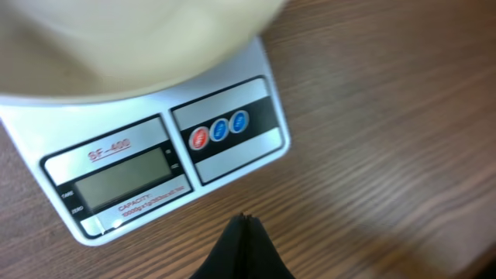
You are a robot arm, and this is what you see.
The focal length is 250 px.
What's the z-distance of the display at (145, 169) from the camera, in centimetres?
15.2 centimetres
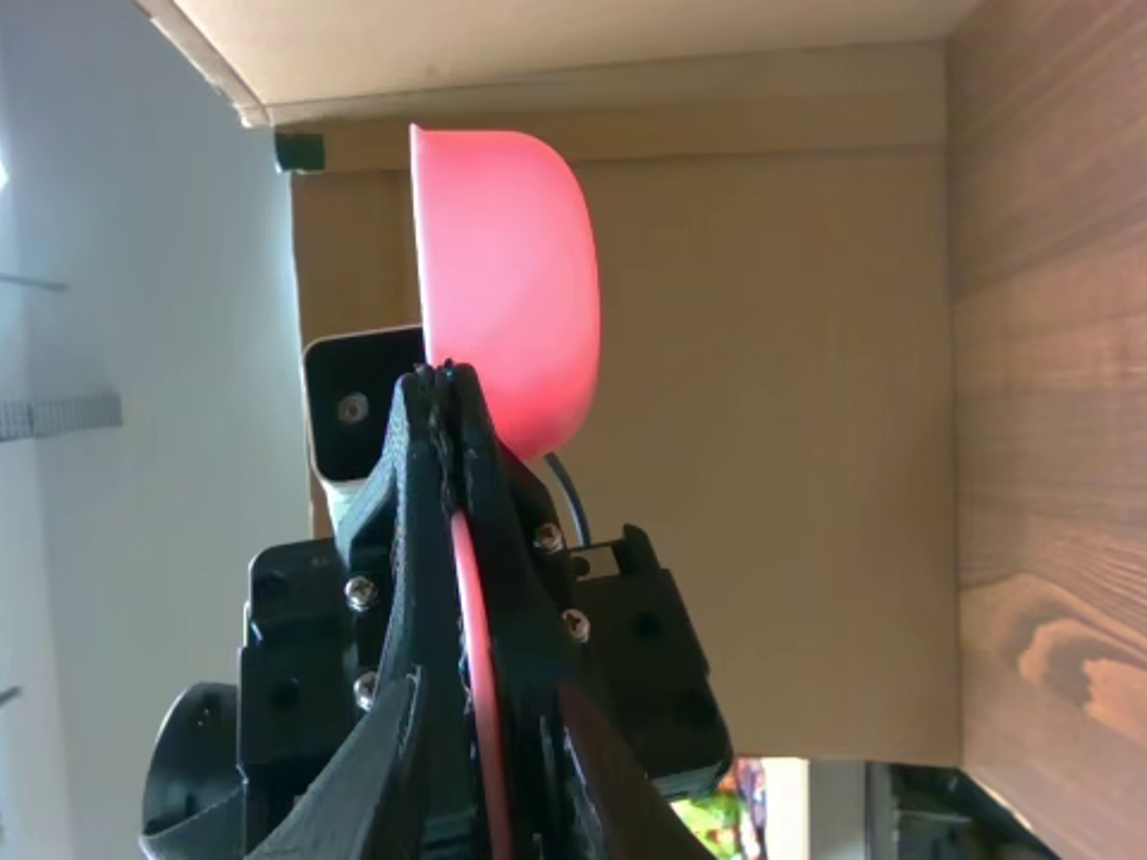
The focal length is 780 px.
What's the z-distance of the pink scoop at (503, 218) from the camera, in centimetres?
14.0 centimetres
